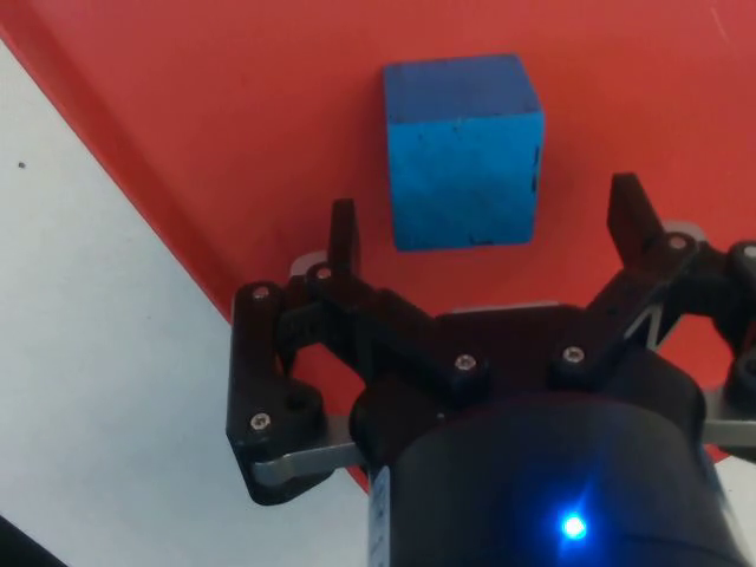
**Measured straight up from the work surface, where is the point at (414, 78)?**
1.9 cm

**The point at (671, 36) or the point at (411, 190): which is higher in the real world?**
the point at (411, 190)

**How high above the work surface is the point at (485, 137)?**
5.4 cm

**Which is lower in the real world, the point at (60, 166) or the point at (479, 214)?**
the point at (60, 166)

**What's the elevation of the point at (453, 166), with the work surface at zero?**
5.4 cm

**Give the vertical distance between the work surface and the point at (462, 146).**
5.4 cm

